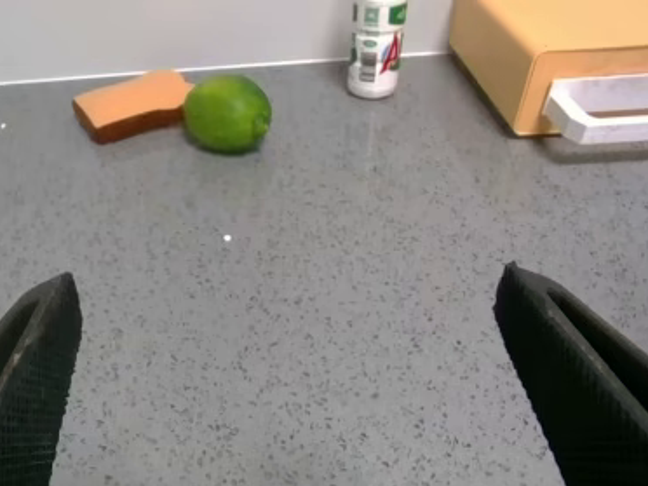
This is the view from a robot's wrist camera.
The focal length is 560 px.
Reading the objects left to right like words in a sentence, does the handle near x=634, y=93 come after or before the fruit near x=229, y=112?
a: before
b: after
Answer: b
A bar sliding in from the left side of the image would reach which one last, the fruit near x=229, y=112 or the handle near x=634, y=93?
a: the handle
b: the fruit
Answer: a
